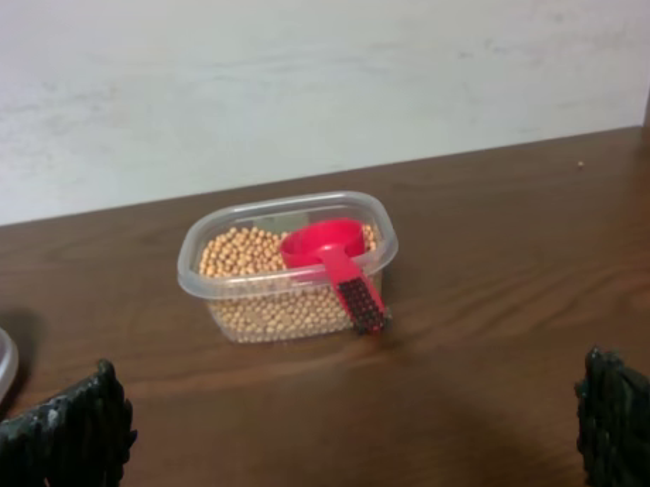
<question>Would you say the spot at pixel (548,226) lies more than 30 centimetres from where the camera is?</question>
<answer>Yes</answer>
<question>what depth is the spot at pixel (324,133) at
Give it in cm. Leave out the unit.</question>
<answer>58.9</answer>
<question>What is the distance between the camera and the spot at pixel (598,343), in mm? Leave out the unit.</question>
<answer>308</answer>
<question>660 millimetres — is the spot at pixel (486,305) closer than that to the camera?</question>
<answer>Yes</answer>
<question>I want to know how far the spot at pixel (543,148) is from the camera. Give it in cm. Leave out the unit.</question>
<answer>60.1</answer>
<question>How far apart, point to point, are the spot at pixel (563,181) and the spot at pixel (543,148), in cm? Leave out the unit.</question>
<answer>10.3</answer>
